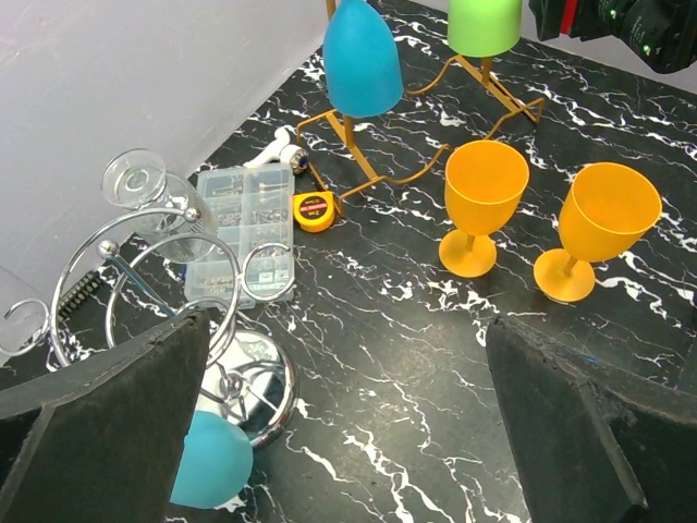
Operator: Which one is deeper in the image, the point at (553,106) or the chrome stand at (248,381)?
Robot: The point at (553,106) is further away.
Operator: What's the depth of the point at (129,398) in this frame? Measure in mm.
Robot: Estimated at 98 millimeters.
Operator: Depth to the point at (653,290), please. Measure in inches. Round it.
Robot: It's 23 inches away.
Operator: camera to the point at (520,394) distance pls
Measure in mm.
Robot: 121 millimeters or so.
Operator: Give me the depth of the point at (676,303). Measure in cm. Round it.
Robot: The depth is 56 centimeters.
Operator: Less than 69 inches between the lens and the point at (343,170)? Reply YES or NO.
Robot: YES
